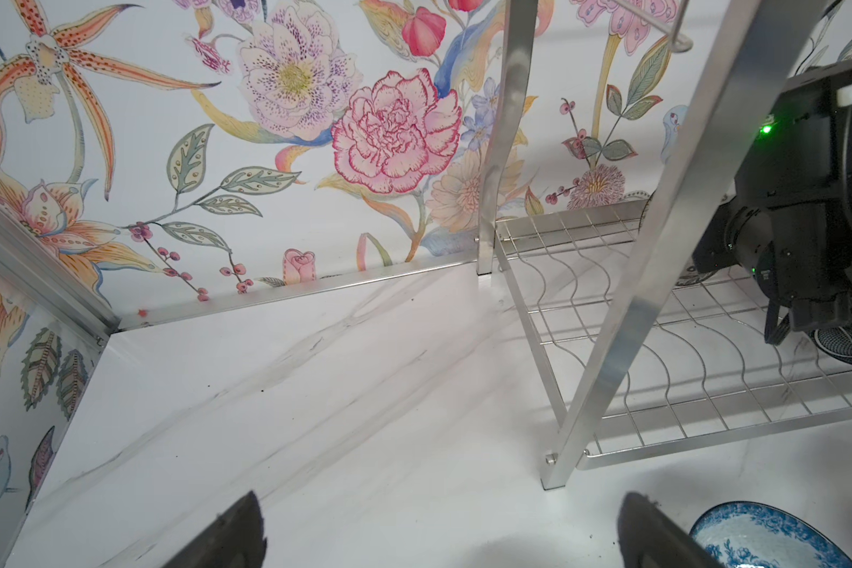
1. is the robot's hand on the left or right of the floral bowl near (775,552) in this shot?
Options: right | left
left
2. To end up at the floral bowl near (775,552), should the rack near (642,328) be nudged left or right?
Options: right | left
right
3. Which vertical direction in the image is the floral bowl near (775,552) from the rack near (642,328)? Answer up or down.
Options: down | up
down
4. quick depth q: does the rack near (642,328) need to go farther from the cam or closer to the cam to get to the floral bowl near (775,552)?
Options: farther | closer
farther
